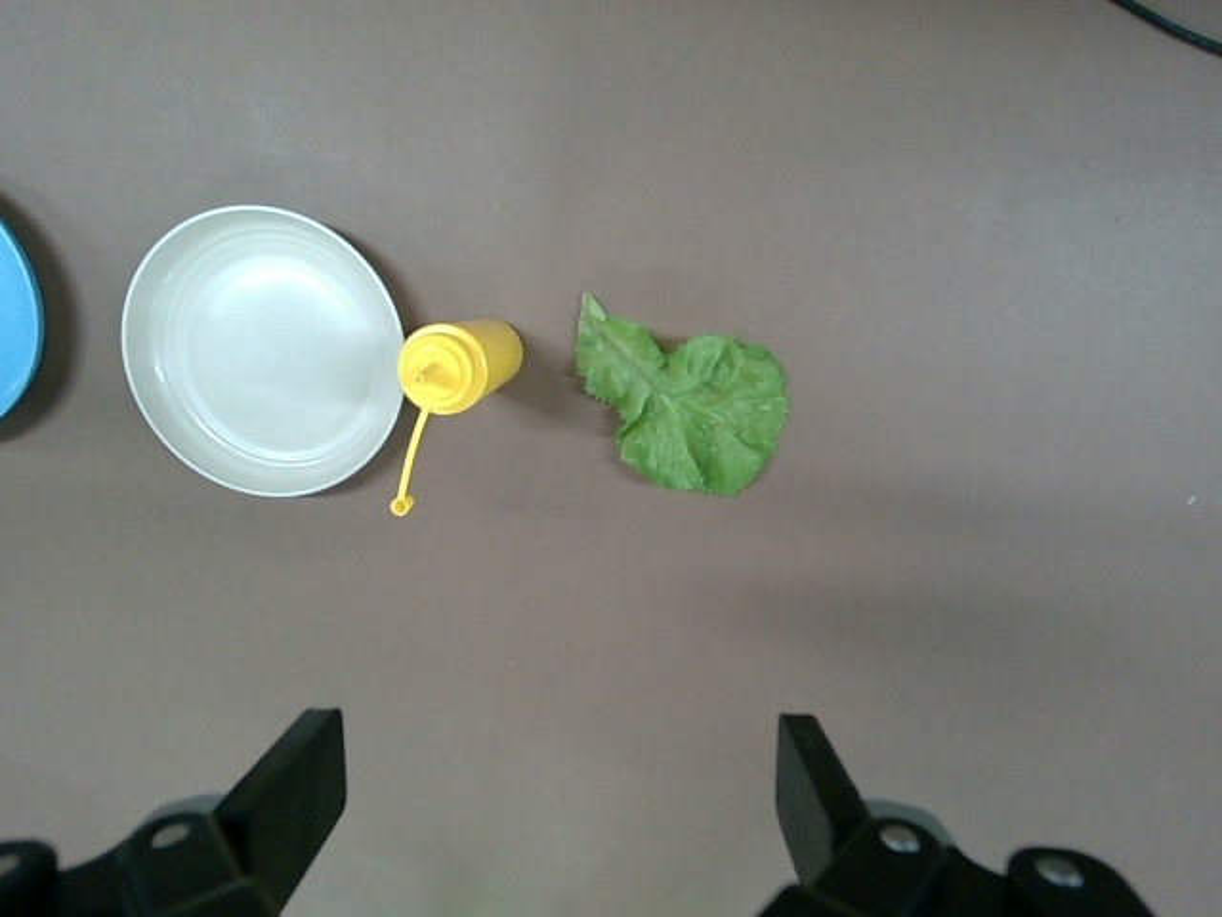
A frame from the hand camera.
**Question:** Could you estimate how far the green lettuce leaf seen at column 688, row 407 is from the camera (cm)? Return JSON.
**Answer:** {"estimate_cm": 51.5}

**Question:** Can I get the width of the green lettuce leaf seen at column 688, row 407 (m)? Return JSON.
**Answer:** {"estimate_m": 0.100}

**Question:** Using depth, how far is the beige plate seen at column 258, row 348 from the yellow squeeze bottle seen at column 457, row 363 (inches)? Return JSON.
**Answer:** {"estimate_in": 9.0}

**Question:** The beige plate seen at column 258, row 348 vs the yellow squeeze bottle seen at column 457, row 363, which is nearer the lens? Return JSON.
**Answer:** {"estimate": "yellow squeeze bottle"}

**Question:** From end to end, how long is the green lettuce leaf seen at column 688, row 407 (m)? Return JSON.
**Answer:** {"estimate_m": 0.144}

